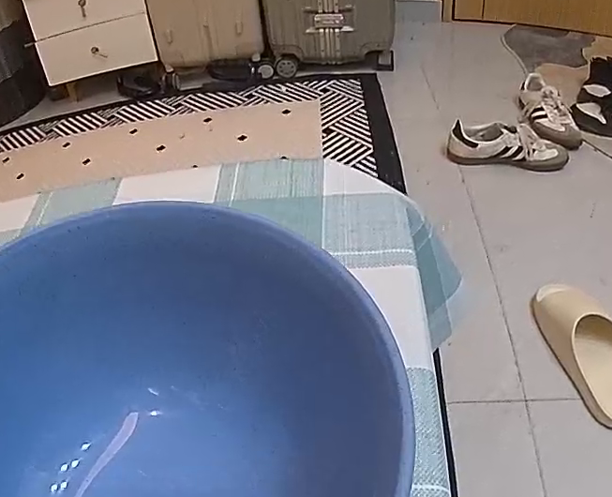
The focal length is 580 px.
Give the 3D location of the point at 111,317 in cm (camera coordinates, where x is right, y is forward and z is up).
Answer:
(-7.5, 21.3, -2.4)

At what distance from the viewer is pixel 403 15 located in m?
2.175

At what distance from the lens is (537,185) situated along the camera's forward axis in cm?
127.1

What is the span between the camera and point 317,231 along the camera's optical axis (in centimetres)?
39.2

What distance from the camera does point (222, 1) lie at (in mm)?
1621

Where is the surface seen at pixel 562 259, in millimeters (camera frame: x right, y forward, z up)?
(511, 1081, 3)

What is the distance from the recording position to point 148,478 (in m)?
0.193

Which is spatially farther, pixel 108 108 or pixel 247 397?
pixel 108 108

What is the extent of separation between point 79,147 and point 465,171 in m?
1.077

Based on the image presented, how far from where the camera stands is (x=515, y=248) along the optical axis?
1108mm

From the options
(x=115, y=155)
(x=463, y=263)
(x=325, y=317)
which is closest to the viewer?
(x=325, y=317)

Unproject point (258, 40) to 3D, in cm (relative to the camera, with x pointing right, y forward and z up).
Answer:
(-14.4, 171.0, 65.9)

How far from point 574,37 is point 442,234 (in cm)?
150.6

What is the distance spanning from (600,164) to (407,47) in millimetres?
858

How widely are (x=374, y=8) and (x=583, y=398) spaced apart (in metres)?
1.277

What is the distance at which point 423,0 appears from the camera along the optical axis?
2123 millimetres

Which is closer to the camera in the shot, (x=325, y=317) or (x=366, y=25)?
(x=325, y=317)

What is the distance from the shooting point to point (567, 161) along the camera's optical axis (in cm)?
133.5

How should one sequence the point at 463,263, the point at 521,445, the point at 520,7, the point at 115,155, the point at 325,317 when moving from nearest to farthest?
the point at 325,317, the point at 521,445, the point at 463,263, the point at 115,155, the point at 520,7

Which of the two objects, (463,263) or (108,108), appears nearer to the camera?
(463,263)

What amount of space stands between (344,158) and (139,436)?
1.209 metres

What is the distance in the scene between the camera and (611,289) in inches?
39.90

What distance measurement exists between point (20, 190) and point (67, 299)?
1483mm
